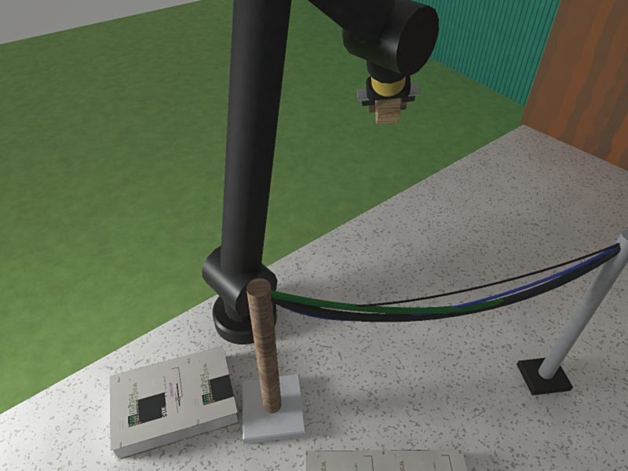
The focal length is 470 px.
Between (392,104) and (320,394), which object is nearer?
(320,394)

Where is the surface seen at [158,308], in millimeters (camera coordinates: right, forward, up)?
(-642, 1935, -299)

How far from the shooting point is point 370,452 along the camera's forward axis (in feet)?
2.12

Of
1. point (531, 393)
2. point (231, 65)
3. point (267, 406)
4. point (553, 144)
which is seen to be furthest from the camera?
point (553, 144)

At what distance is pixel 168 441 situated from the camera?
66.3 cm

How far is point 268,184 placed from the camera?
0.64m

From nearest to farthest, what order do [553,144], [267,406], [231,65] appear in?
[231,65], [267,406], [553,144]

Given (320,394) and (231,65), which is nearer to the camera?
(231,65)

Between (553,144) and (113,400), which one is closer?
(113,400)

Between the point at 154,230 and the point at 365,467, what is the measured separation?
1.89m

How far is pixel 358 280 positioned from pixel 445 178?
404 millimetres

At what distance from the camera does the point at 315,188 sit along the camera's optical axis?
253.1 centimetres

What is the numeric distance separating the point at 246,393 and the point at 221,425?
0.06 metres

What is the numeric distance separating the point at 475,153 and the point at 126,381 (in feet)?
3.18

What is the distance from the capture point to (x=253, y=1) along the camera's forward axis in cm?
49.6

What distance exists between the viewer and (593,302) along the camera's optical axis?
0.60m

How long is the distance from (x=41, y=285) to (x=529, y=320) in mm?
1965

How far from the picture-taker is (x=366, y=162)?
2.71 metres

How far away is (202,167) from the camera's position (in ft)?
8.78

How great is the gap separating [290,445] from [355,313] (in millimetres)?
239

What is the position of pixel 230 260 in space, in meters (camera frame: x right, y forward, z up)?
(-0.124, 0.696, -0.037)

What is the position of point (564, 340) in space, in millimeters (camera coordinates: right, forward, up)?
(354, 662, -148)

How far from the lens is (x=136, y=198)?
96.99 inches
